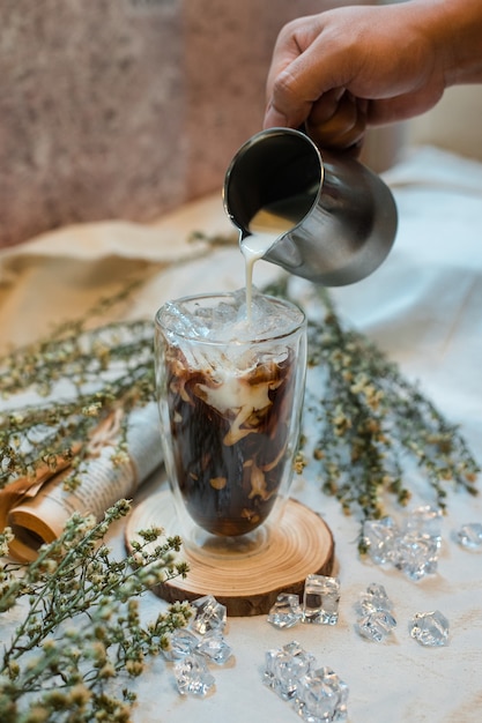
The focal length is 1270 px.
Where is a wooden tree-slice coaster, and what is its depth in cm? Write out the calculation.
Position in the image: (244, 569)
Endpoints: (128, 549), (332, 563)
Size in pixels = √((332 - 128)² + (563 - 549)²) = 204 px
Actual size ≈ 11.3 cm
Distance = focal length × actual size / size in pixels = 1270 × 11.3 / 204 = 70.3 cm
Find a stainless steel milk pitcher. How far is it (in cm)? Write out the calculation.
Position in the image: (310, 207)
Endpoints: (236, 156), (386, 255)
Size in pixels = √((386 - 236)² + (255 - 156)²) = 180 px
Actual size ≈ 10.5 cm
Distance = focal length × actual size / size in pixels = 1270 × 10.5 / 180 = 74.1 cm
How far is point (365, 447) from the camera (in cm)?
80.7
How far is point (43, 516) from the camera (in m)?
0.703
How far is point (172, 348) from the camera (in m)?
0.685
